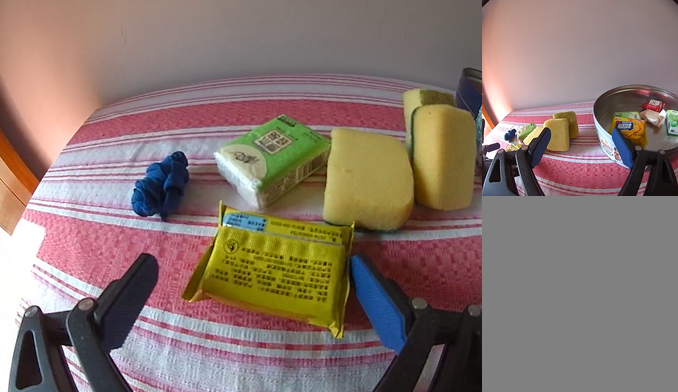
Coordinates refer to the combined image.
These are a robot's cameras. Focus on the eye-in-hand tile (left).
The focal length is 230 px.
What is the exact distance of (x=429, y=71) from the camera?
0.744ft

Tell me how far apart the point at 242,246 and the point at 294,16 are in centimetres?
28.6

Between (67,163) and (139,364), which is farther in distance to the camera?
(67,163)

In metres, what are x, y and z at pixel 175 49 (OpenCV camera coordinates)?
(-0.099, -0.211, 0.277)

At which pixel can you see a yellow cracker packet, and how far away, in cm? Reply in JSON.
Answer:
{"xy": [273, 273], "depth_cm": 10.4}

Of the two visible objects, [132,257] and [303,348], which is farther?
[132,257]

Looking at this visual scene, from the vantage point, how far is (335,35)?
23.3cm

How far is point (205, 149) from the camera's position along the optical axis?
0.199 meters

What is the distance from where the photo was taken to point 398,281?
0.103m

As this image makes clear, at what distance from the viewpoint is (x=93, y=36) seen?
0.248 m

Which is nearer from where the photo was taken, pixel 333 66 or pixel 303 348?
pixel 303 348

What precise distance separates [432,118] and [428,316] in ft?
0.362

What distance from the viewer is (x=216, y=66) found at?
0.296 m

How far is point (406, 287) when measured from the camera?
0.099 meters

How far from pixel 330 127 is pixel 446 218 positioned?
0.430 ft

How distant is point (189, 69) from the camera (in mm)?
302

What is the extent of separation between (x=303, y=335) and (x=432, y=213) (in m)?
0.123

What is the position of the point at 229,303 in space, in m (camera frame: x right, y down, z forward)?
(-0.006, 0.054, 0.106)

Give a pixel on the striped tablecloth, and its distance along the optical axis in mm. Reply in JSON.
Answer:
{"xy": [259, 364], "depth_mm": 92}
